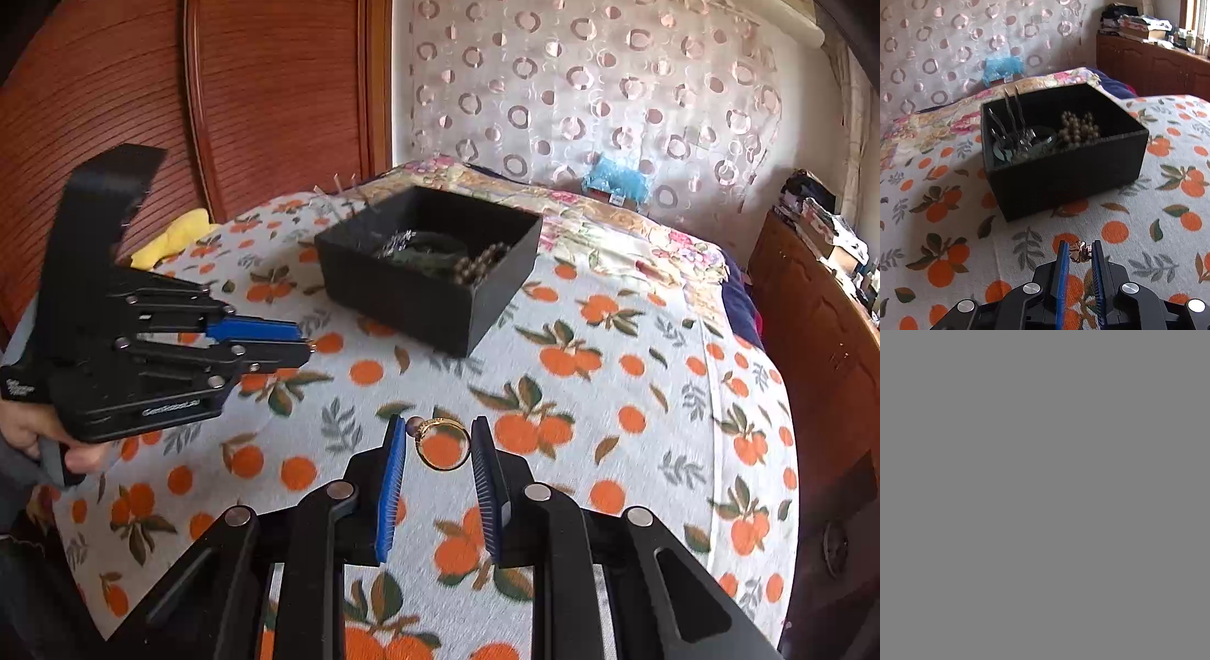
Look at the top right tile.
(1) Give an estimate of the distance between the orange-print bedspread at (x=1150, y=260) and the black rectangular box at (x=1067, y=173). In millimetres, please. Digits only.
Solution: 89
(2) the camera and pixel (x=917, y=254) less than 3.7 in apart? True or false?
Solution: False.
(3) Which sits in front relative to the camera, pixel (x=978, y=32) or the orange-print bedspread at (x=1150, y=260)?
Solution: orange-print bedspread at (x=1150, y=260)
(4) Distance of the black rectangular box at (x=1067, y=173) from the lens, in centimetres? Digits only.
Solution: 15.6
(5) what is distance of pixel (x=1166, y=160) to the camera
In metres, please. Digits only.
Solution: 0.208
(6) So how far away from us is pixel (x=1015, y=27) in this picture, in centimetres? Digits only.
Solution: 166.5
